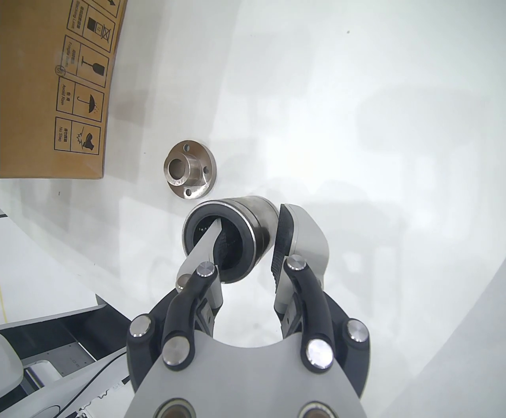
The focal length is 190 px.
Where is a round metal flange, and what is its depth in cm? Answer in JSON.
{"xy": [189, 170], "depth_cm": 16.9}
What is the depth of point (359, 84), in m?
0.136
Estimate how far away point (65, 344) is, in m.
0.526
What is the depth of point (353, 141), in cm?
14.3
